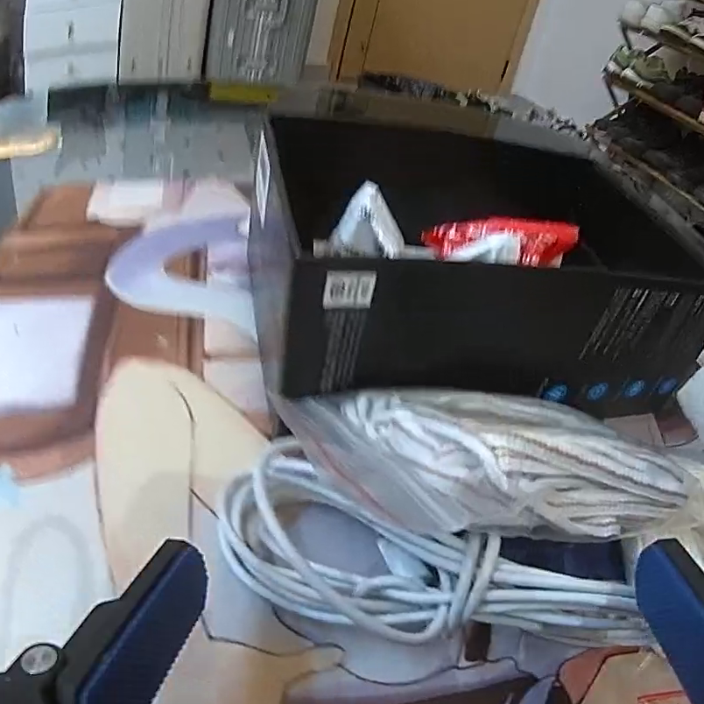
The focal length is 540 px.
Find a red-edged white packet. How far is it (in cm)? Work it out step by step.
Pixel: (471, 241)
Edge pixels: (423, 235), (575, 245)
Apparent size = √((575 − 423)² + (245 − 235)²) = 152 px
Actual size ≈ 6.1 cm
Distance from the camera = focal length × actual size ÷ apparent size = 540 × 6.1 ÷ 152 = 21.7 cm
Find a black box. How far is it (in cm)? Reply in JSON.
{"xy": [608, 332], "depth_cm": 18.1}
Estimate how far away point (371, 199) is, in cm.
18.7
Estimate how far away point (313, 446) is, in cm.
14.7
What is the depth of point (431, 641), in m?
0.133
